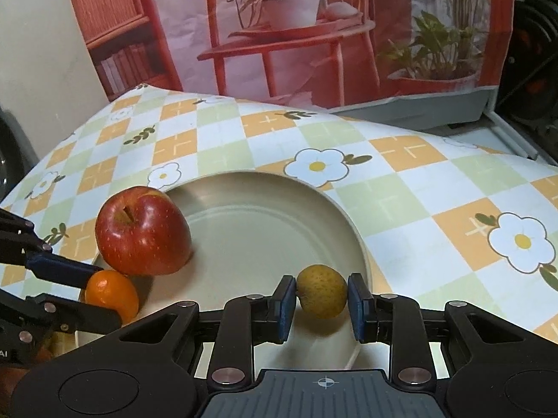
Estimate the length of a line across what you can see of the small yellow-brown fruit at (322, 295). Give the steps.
Physical size ≈ 2.6 cm
Opposite edges: (322, 264), (322, 319)
Size in the image = 319 - 264 = 55 px
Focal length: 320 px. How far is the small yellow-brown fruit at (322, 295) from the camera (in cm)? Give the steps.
Distance from the camera = focal length · physical size / size in the image = 320 · 2.6 / 55 = 15.1 cm
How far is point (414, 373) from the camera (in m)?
0.06
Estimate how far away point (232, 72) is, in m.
0.75
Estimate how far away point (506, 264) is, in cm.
19.0
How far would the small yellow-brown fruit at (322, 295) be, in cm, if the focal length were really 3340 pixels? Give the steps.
Distance from the camera = focal length · physical size / size in the image = 3340 · 2.6 / 55 = 157.9 cm
